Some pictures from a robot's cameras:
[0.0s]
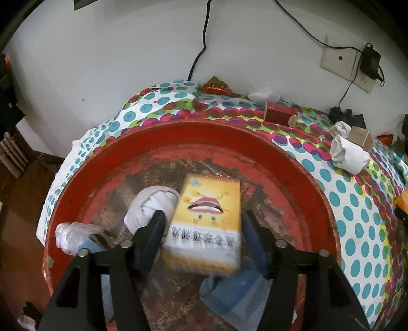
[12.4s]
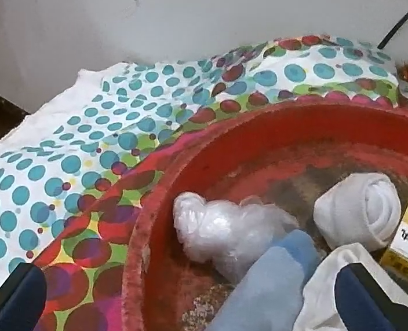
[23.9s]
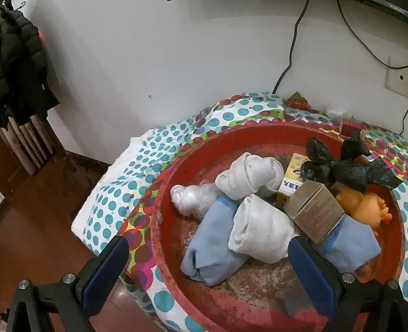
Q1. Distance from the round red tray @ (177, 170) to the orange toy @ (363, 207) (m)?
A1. About 0.243m.

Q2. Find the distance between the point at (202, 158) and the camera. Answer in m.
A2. The point at (202, 158) sits about 0.296m away.

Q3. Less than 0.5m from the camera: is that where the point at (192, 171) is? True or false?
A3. true

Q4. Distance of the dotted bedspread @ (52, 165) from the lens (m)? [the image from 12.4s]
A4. Looks like 0.401m.

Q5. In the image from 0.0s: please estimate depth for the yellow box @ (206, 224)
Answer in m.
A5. Looks like 0.109m.

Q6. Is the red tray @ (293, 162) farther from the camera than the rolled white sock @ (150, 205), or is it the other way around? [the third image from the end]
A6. It would be the red tray.

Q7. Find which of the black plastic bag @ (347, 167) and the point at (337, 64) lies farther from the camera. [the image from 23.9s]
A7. I think the point at (337, 64).

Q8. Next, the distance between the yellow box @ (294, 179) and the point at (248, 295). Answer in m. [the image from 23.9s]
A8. Just about 0.147m.

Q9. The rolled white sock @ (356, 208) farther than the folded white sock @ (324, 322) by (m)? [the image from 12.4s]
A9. Estimated 0.060m.

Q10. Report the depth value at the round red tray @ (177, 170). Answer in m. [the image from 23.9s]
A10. I'd say 0.259m.

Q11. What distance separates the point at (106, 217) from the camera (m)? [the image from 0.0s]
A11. Looks like 0.162m.

